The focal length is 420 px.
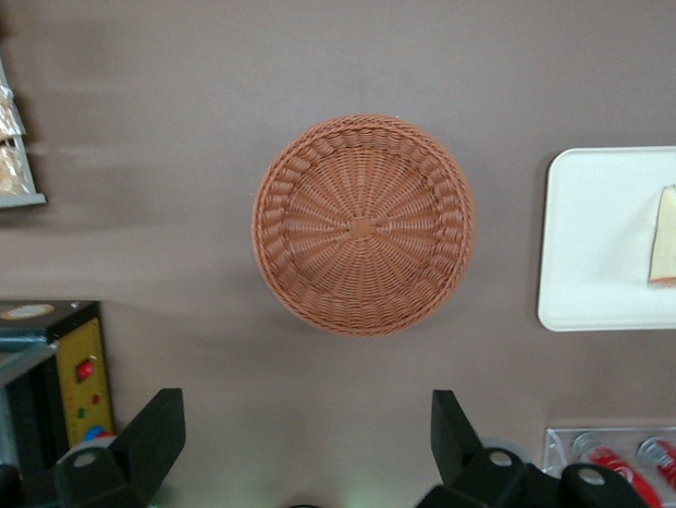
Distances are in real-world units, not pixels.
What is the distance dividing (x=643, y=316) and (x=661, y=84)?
0.329m

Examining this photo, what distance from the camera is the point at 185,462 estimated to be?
68.9 cm

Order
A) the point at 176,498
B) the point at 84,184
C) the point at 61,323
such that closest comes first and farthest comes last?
the point at 61,323, the point at 84,184, the point at 176,498

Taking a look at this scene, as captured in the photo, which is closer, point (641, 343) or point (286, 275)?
point (286, 275)

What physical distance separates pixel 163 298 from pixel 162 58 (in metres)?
0.336

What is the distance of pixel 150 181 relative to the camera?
603 mm

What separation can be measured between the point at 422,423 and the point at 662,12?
66.1cm

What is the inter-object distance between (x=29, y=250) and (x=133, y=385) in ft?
0.832

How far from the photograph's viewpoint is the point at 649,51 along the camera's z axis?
0.559m

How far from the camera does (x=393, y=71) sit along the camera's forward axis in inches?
22.38

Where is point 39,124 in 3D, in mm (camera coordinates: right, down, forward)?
(-414, -179, 590)

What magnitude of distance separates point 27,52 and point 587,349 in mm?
903

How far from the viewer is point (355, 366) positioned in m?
0.651

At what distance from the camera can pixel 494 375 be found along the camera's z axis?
2.134ft

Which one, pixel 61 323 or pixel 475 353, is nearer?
pixel 61 323

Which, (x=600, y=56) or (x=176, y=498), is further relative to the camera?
(x=176, y=498)

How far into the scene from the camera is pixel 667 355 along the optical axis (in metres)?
0.639

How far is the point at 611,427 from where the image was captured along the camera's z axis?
0.664 meters

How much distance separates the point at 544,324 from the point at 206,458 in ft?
1.898

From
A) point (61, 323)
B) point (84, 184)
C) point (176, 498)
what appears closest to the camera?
point (61, 323)

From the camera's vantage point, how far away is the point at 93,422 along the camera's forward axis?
0.623 m

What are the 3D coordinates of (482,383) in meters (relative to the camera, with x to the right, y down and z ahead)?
(0.227, 0.202, 0.653)

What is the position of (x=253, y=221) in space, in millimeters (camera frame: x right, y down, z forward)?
(-111, -42, 557)
